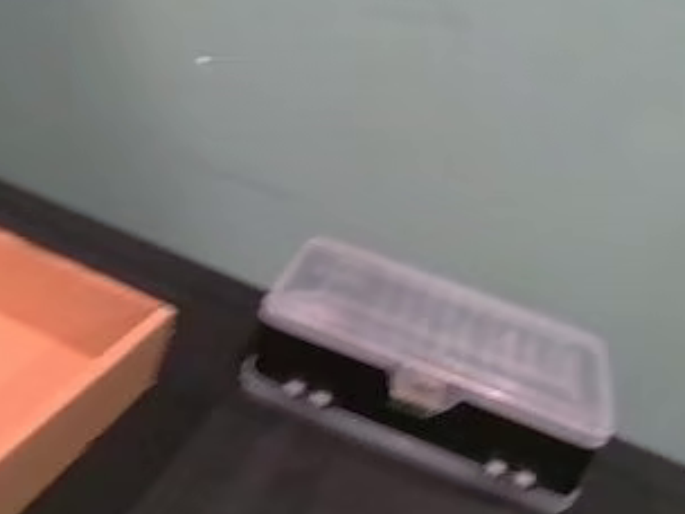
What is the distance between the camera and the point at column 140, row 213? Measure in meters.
0.824 meters, roughly.

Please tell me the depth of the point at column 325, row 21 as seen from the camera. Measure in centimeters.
Depth: 71.7 centimeters.

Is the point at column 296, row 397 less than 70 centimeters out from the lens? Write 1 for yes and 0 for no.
1

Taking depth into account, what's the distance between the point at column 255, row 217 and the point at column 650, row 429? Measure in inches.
roughly 14.6 inches

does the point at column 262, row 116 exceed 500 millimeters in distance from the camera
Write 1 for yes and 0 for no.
1

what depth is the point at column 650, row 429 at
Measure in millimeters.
Looks like 760 millimeters.

